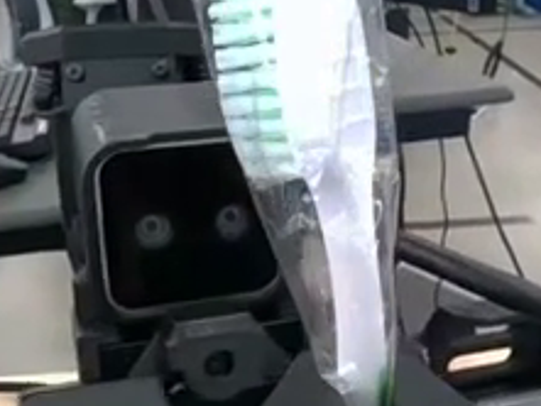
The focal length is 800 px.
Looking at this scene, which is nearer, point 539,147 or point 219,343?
point 219,343

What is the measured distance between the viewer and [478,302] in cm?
19.2

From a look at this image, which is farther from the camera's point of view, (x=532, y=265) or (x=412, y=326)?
(x=532, y=265)

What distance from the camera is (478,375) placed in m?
0.199

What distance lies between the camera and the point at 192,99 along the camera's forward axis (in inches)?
7.67

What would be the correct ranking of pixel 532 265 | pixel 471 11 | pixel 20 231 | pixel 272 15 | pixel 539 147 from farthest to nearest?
pixel 539 147
pixel 532 265
pixel 20 231
pixel 471 11
pixel 272 15

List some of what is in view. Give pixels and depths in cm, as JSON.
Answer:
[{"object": "wrapped toothbrush", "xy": [307, 130], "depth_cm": 9.7}]

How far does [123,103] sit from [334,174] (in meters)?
0.105

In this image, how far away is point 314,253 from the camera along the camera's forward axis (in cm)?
9.6

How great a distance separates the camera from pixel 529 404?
194 millimetres

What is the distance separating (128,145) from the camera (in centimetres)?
17.2

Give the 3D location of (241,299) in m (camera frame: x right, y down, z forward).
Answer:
(-0.007, 0.024, 0.192)

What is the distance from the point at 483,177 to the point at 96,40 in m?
3.309

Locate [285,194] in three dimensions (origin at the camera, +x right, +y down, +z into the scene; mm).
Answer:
(2, -1, 98)

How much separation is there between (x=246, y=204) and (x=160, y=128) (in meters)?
0.028

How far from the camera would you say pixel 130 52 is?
236mm

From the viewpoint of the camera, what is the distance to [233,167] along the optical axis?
0.183 meters

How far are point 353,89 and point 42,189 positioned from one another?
878 millimetres
